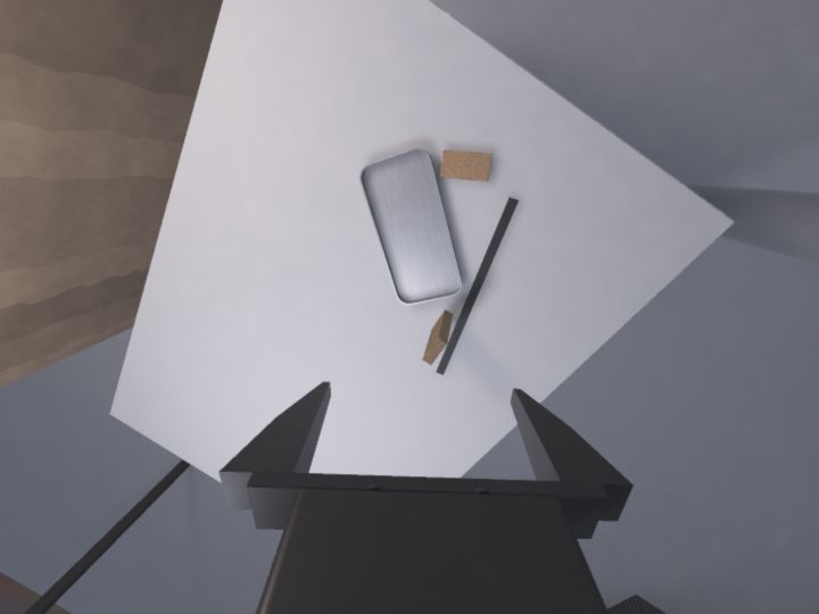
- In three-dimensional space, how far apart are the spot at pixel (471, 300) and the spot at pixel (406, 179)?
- 18.2 cm
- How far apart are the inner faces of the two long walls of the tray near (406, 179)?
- 9.0 cm
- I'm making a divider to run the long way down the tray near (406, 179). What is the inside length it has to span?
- 18.9 cm
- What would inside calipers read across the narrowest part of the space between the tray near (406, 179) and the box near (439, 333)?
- 2.1 cm
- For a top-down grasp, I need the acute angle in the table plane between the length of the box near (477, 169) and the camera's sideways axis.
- 5 degrees
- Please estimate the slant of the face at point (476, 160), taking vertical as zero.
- 90 degrees
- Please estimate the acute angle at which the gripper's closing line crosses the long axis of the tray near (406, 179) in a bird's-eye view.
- 71 degrees
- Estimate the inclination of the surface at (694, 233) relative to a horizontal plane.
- 0 degrees
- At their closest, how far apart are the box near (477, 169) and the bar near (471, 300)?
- 3.2 cm
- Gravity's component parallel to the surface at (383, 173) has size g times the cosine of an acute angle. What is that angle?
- 90 degrees
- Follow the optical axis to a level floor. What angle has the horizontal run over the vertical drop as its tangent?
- 24 degrees
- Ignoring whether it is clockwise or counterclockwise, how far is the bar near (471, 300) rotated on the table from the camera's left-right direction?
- 72 degrees
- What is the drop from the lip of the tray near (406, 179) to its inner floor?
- 1.2 cm
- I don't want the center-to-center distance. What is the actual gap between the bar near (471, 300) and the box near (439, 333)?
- 0.9 cm
